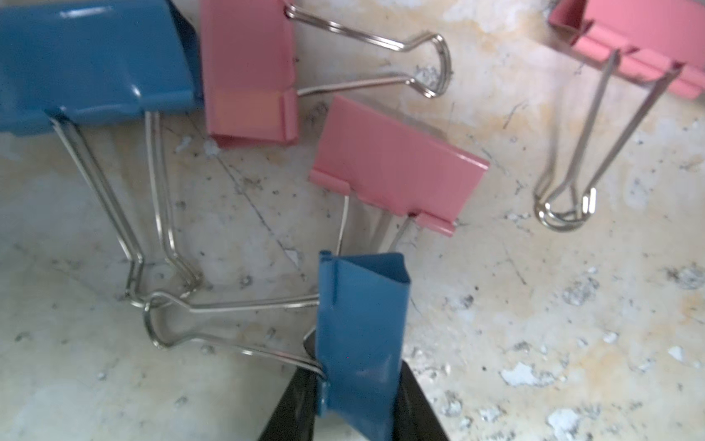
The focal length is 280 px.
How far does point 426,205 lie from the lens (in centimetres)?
9.0

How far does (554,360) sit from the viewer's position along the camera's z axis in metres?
0.11

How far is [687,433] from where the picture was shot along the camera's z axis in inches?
4.82

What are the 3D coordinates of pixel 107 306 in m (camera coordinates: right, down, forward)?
(-0.079, 0.026, 0.091)

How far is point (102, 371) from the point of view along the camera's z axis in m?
0.09

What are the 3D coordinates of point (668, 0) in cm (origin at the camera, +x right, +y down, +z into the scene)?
(10.4, -6.8, 8.9)

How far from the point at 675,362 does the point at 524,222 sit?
0.10m

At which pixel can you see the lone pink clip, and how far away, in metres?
(635, 26), 0.088 metres

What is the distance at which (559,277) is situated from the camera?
110 mm

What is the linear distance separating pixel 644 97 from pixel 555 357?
4.15 inches

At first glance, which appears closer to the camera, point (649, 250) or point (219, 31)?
point (219, 31)

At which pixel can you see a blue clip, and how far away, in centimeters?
(362,333), 8.0 centimeters

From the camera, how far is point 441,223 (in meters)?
0.09

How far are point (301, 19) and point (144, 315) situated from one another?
0.345 feet

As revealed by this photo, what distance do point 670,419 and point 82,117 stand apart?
24.4cm

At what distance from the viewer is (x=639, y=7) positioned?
8.8 centimetres

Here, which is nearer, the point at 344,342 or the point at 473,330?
the point at 344,342

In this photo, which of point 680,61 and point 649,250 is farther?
point 649,250

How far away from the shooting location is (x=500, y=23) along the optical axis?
0.333 ft
